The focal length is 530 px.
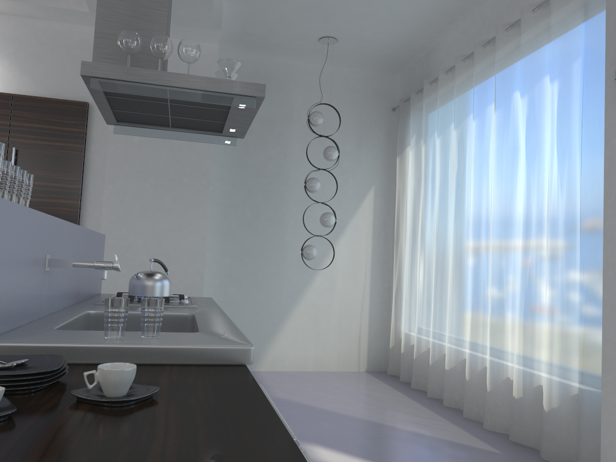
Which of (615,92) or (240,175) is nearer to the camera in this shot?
(615,92)

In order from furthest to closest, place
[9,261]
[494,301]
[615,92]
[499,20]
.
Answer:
1. [499,20]
2. [494,301]
3. [615,92]
4. [9,261]

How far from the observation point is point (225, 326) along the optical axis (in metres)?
2.03

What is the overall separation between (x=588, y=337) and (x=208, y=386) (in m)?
2.59

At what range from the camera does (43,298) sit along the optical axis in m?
2.03

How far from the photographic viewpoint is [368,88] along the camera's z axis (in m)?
6.29

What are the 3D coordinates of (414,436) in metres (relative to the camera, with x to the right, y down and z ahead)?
(0.75, 1.45, 3.76)

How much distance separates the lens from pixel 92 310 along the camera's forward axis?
241cm

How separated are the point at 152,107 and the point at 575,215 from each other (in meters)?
2.67

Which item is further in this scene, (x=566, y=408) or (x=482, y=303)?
(x=482, y=303)

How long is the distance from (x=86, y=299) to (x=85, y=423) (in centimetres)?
221

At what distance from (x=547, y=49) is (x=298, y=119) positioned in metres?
2.95

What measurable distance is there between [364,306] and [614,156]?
11.8 ft

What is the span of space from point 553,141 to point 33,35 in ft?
14.2

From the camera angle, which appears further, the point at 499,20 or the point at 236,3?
the point at 236,3

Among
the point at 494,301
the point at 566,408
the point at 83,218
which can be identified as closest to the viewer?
the point at 566,408

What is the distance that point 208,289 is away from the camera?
18.8ft

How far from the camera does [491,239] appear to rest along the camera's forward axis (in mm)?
4092

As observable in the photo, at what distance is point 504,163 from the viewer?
404 centimetres

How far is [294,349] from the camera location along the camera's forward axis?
5.91 m

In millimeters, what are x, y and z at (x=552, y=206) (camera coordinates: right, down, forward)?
(1582, -158, 3452)

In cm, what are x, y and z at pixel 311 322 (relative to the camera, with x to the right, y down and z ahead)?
(4, 103, 597)

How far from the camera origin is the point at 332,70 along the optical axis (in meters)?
6.20
